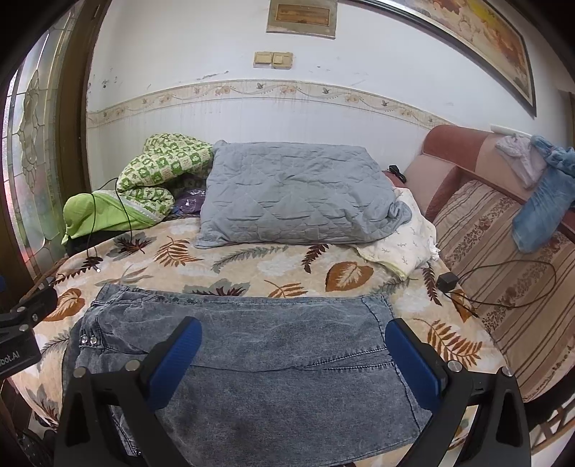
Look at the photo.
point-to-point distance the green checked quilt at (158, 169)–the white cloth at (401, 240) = 82.1 centimetres
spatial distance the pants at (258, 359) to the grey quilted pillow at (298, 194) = 47.0 centimetres
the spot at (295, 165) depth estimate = 68.3 centimetres
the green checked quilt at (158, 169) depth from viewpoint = 61.6 centimetres
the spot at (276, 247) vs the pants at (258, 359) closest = The pants at (258, 359)
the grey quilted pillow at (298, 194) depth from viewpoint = 63.3 centimetres
